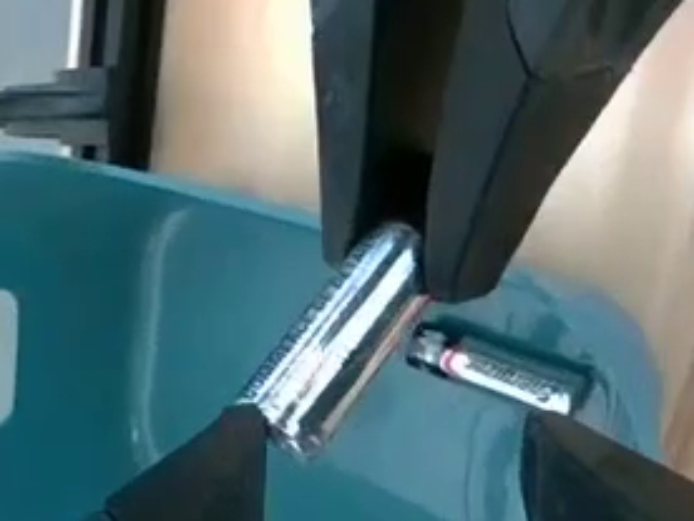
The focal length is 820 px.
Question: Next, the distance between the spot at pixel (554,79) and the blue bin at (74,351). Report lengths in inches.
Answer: It's about 8.9 in.

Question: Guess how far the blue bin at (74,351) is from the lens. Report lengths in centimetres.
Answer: Roughly 28.0 cm.

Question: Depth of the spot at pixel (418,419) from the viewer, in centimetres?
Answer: 25.1 cm or so.

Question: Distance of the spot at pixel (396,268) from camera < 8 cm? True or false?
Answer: False.

